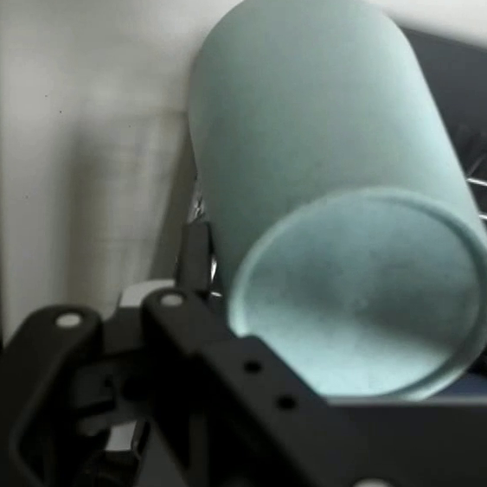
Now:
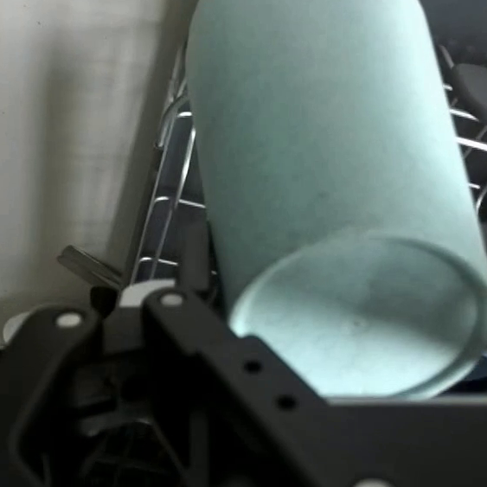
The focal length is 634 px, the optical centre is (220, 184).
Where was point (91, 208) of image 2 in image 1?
[118, 287]
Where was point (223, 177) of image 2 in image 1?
moved
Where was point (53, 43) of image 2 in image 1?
[76, 132]
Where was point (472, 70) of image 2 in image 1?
out of view
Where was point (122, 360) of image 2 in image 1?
on the gripper
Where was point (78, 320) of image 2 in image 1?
on the gripper
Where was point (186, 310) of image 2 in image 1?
on the gripper
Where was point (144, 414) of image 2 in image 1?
on the gripper
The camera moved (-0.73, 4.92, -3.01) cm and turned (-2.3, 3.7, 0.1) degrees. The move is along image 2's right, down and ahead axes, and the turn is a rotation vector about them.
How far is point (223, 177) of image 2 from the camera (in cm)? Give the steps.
Same point in image 1: it moved, so can't triangulate
Depth ~ 15.6 cm
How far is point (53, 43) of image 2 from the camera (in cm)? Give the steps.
Same point in image 1: (76, 132)
Lens distortion: small
With the camera's turn undone = (76, 132) rotated by (2.3, -3.7, -0.1) degrees = (31, 105)
Disparity in y = 105 - 43 = 62 px
Pixels from centre = 105 - 184 = -79 px
Depth = (focal length * move down - pixels from centre * move ahead) / disparity = (634 * 4.92 - (-79) * (-3.01)) / 62 = (3119.28 - 237.79) / 62 = 2881.49 / 62 = 46.5 cm
